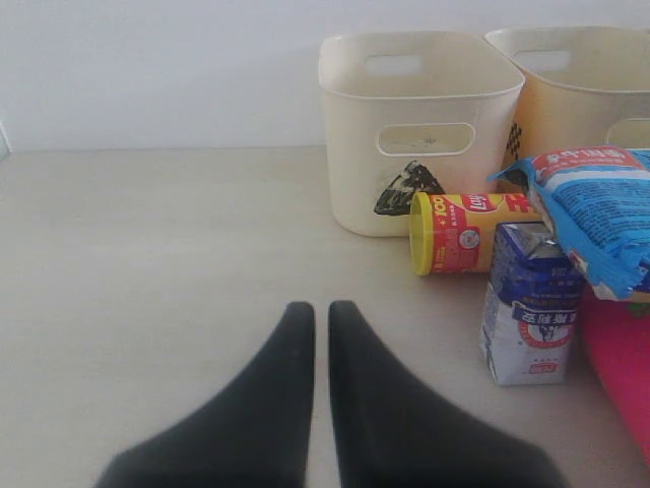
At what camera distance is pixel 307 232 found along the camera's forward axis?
51.8 cm

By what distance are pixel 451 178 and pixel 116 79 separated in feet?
1.507

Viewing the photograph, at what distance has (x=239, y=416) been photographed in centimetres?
6.7

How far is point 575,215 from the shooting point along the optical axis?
0.823 feet

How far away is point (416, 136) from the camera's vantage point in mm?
610

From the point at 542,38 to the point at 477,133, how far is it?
25.8cm

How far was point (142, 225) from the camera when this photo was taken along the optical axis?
0.539 m

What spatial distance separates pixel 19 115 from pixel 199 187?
11.38 inches

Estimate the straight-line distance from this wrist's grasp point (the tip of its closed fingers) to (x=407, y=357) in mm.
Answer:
268

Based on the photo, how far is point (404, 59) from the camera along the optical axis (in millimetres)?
629

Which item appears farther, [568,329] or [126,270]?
[126,270]

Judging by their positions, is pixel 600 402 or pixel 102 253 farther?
pixel 102 253

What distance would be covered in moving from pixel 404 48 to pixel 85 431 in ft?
1.696

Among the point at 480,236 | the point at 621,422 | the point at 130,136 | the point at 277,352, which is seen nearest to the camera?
the point at 277,352

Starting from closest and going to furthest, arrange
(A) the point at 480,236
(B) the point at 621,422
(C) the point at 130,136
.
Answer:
1. (B) the point at 621,422
2. (A) the point at 480,236
3. (C) the point at 130,136

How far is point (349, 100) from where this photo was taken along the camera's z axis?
1.348ft

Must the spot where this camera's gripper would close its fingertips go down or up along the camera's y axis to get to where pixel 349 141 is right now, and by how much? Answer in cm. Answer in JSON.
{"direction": "up", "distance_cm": 10.1}

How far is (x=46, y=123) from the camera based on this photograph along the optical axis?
0.690m

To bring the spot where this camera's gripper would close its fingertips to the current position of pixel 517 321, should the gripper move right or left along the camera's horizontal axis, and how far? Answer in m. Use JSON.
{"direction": "right", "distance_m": 0.121}

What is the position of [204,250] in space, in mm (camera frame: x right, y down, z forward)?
(-117, 29, 496)

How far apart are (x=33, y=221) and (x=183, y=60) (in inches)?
10.33

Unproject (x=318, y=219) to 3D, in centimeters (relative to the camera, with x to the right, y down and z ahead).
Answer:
(-0.5, -0.2, 54.0)

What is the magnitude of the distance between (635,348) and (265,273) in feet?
0.950

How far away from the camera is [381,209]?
473 millimetres

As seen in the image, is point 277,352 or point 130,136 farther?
point 130,136

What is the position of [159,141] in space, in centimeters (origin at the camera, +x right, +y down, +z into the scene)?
(-22.8, -11.1, 70.2)

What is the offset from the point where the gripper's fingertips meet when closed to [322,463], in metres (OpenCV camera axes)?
(-0.002, 0.114, 0.185)
